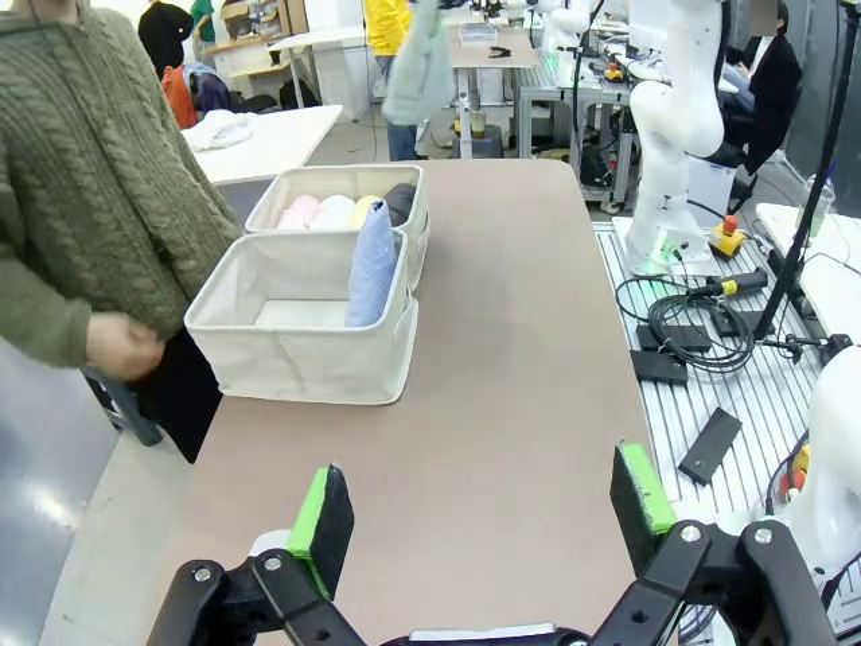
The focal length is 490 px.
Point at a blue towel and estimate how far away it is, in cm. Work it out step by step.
Location: (374, 259)
Edges: (352, 261), (394, 269)
Size in the image = √((394 − 352)² + (269 − 261)²) = 43 px
Actual size ≈ 5.9 cm
Distance = focal length × actual size / size in the image = 490 × 5.9 / 43 = 67.2 cm
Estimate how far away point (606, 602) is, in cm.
43.3
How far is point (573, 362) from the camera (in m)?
0.676
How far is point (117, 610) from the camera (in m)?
1.162
